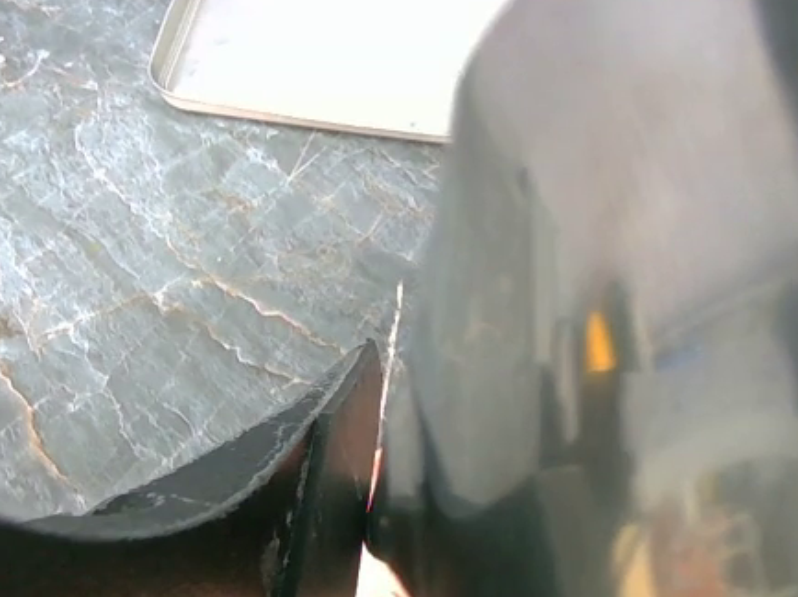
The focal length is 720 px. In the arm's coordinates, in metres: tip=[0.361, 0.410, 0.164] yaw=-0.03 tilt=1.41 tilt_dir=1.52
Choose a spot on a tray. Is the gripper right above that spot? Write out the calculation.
Tray: pixel (337, 0)
Spot straight below the gripper: (436, 519)
Error right in the image ≈ -0.066 m
Error up in the image ≈ 0.270 m
Image right, in the arm's axes = (cos(yaw), sin(yaw)) = (cos(-0.03), sin(-0.03)) = (1.000, -0.030)
Image up, in the arm's axes = (-sin(yaw), cos(yaw)) = (0.030, 1.000)
Move = error right * image right + error up * image up = -0.066 * (1.000, -0.030) + 0.270 * (0.030, 1.000) = (-0.058, 0.272) m
Goal = tip + move = (0.361, 0.410) + (-0.058, 0.272) = (0.303, 0.682) m
Distance to move = sqrt((-0.058)^2 + 0.272^2) = 0.278 m
Lined up (within 0.02 m)? 0.278 >= 0.02, so no
